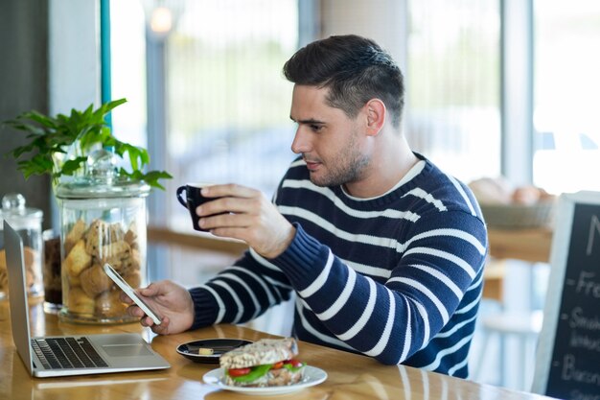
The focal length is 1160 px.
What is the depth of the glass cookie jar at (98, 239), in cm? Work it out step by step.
Edge pixels: (101, 149), (101, 324)
True size ≈ 33.7 cm
Size in pixels = 324 - 149 = 175 px
Distance from the camera = focal length * true size / size in pixels = 1160 * 33.7 / 175 = 223.4 cm
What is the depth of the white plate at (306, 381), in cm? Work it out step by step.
Edge pixels: (204, 383), (327, 378)
True size ≈ 18.3 cm
Size in pixels = sqrt((327 - 204)^2 + (383 - 378)^2) = 123 px
Distance from the camera = focal length * true size / size in pixels = 1160 * 18.3 / 123 = 172.6 cm
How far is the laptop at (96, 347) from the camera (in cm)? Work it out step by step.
Edge pixels: (4, 226), (169, 368)
True size ≈ 35.8 cm
Size in pixels = sqrt((169 - 4)^2 + (368 - 226)^2) = 218 px
Distance from the camera = focal length * true size / size in pixels = 1160 * 35.8 / 218 = 190.5 cm
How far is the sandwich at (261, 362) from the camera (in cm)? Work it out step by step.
Edge pixels: (220, 367), (304, 365)
True size ≈ 12.3 cm
Size in pixels = sqrt((304 - 220)^2 + (367 - 365)^2) = 84 px
Distance from the camera = focal length * true size / size in pixels = 1160 * 12.3 / 84 = 169.9 cm
